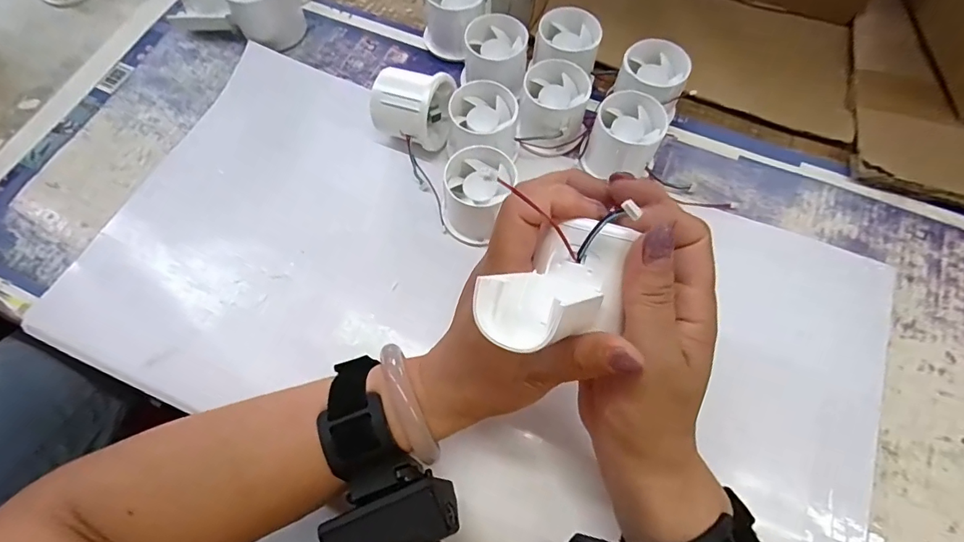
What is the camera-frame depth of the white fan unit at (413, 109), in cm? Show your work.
Edge pixels: (371, 87), (456, 87)
True size across the line of sight: about 6.7 cm
Apparent size = 456 - 371 = 85 px
Focal length: about 470 px
Depth = focal length * true size / apparent size = 470 * 6.7 / 85 = 37.0 cm
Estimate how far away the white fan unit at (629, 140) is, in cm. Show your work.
Edge pixels: (636, 90), (605, 179)
True size across the line of sight: about 7.3 cm
Apparent size = sqrt((636 - 605)^2 + (179 - 90)^2) = 94 px
Depth = focal length * true size / apparent size = 470 * 7.3 / 94 = 36.5 cm
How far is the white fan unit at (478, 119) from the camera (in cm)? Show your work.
Edge pixels: (460, 86), (514, 160)
True size across the line of sight: about 7.1 cm
Apparent size = sqrt((514 - 460)^2 + (160 - 86)^2) = 92 px
Depth = focal length * true size / apparent size = 470 * 7.1 / 92 = 36.3 cm
